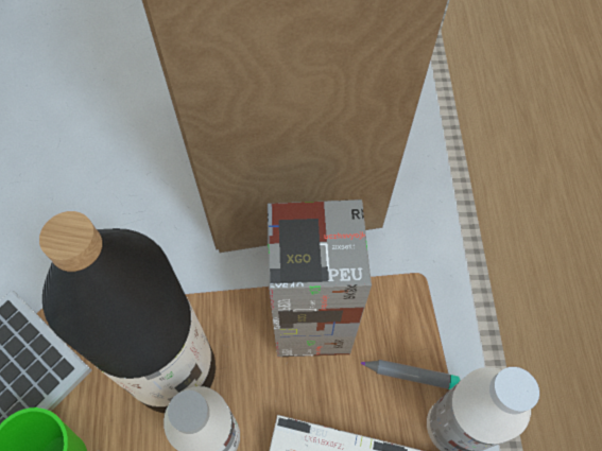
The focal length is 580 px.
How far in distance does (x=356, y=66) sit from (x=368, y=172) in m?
0.152

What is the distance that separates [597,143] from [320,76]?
660 millimetres

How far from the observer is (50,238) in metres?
0.312

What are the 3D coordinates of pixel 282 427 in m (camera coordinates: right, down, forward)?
(-0.017, 0.183, 0.527)

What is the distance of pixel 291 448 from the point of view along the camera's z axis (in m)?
0.519

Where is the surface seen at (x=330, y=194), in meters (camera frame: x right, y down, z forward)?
(0.029, -0.031, 0.577)

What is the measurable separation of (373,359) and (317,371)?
5.8 cm

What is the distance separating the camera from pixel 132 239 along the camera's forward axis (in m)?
0.371

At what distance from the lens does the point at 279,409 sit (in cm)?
57.3

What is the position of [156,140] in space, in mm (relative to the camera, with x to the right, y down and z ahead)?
(-183, -108, 722)

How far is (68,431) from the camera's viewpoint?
1.614 feet

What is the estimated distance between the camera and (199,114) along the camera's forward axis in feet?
1.416

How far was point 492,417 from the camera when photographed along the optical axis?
0.431m

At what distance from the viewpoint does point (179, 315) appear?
16.19 inches

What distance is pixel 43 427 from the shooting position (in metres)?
0.523

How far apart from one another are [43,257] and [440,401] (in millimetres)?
453
